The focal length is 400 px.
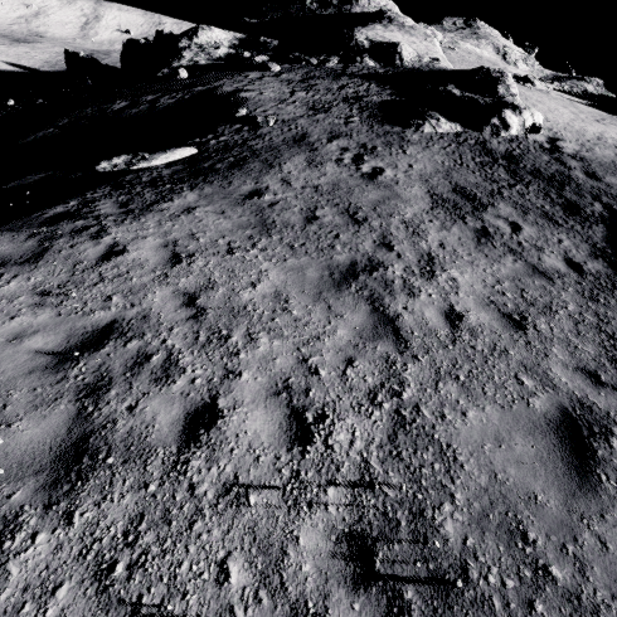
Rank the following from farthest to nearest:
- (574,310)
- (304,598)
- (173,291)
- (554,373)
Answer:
(574,310) > (173,291) > (554,373) > (304,598)

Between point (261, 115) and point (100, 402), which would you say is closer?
point (100, 402)

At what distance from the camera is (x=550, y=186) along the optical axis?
41.3ft

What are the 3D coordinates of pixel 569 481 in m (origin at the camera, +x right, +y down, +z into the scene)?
(2.64, 1.73, 4.12)

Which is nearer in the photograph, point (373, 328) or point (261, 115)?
point (373, 328)

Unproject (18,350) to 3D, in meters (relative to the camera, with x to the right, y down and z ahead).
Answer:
(-3.44, 0.48, 4.93)

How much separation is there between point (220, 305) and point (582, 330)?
5775 mm

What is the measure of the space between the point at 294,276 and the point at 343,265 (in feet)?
3.37

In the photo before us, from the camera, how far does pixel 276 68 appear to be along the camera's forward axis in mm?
24178

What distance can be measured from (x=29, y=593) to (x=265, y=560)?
1.66 metres

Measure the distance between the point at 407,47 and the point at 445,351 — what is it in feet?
95.7

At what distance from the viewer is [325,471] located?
4070mm

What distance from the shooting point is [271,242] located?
8.02m

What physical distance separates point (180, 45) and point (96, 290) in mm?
28974

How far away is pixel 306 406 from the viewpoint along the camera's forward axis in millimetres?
4666

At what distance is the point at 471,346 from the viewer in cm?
584

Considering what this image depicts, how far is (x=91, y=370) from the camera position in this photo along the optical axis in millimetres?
4786

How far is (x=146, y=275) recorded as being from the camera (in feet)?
21.6

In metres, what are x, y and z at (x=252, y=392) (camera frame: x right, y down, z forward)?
(-0.64, 0.95, 4.76)

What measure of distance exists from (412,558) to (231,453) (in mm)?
1859

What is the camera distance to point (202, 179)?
426 inches

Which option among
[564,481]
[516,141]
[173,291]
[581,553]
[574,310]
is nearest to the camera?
[581,553]

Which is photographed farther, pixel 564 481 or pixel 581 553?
pixel 564 481
